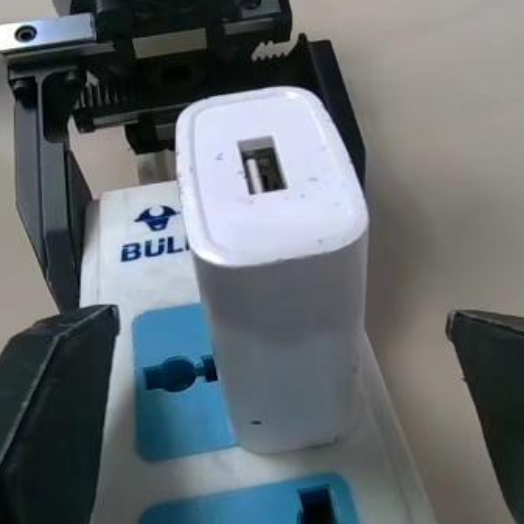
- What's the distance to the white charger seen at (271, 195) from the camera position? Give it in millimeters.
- about 85 mm
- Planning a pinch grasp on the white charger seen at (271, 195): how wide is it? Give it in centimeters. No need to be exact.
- about 2 cm
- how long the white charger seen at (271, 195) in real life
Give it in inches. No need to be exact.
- about 2 in
